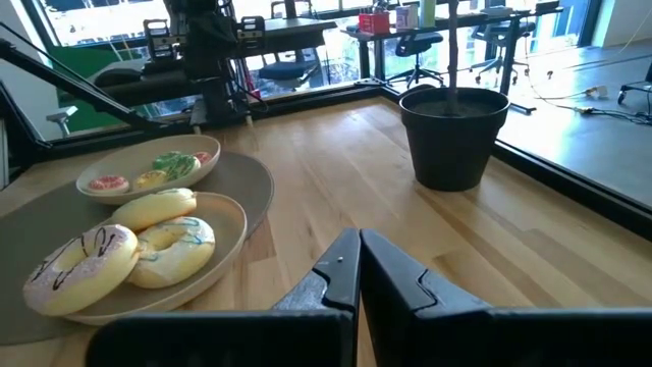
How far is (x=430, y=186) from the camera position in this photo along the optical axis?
0.407 meters

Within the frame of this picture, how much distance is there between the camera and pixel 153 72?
0.952m

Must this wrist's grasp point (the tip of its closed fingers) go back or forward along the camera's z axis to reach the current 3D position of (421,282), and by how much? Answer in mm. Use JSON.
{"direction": "back", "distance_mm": 41}

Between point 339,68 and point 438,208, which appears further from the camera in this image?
point 339,68

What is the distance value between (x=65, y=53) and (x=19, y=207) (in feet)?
7.205

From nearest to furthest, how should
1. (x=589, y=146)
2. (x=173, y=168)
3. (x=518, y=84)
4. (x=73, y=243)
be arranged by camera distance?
(x=73, y=243)
(x=173, y=168)
(x=589, y=146)
(x=518, y=84)

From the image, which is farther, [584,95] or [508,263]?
[584,95]

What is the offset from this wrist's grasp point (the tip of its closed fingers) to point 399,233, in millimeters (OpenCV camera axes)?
(61, 31, 231)

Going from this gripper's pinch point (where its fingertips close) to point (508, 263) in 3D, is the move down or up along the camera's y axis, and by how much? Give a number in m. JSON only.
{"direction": "down", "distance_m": 0.050}

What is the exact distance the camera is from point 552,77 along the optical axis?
3660mm

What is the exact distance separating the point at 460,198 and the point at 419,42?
3.519m

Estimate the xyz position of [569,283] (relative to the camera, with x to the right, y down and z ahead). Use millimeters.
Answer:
(193, 79, 263)

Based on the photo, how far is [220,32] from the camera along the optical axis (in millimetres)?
491

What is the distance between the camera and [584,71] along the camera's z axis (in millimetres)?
3724

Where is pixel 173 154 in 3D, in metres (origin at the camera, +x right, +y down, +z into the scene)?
(-0.246, -0.050, 0.520)

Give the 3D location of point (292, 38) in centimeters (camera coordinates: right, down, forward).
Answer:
(-11.3, -45.1, 100.9)

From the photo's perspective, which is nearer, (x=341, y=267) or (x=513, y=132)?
(x=341, y=267)

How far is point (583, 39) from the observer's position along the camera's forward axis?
4.356 m

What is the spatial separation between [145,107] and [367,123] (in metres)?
0.694

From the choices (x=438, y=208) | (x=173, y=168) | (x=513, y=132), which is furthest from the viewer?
(x=513, y=132)

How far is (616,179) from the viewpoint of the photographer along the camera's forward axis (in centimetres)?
190.1

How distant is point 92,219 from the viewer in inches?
16.54

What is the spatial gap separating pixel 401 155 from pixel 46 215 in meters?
0.500

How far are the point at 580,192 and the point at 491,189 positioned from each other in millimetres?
86

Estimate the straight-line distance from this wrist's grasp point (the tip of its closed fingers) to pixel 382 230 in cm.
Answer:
24.3

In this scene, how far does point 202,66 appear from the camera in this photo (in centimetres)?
62.0

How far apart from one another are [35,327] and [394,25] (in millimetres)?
2504
